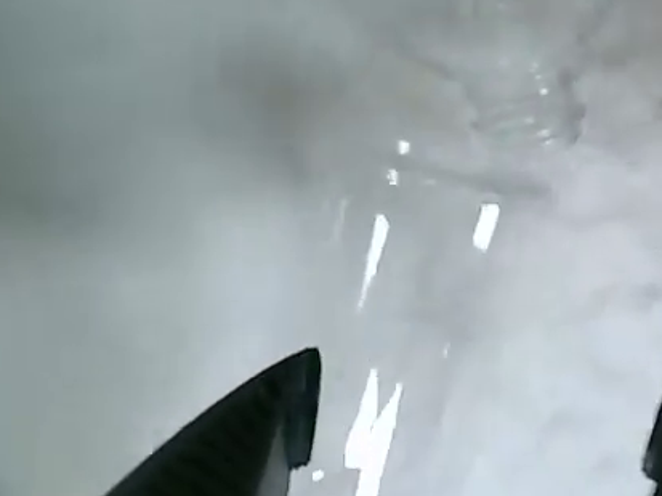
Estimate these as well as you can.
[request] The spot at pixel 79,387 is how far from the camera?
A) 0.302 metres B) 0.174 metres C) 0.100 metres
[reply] B
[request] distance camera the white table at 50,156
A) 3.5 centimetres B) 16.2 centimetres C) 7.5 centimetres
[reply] B
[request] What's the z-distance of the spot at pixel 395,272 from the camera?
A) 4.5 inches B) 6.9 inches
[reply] B
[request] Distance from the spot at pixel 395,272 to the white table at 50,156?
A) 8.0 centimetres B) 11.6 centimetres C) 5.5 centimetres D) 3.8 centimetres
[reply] A
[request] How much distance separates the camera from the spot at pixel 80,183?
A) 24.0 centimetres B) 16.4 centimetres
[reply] B
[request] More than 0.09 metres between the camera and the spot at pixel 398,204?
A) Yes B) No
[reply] A
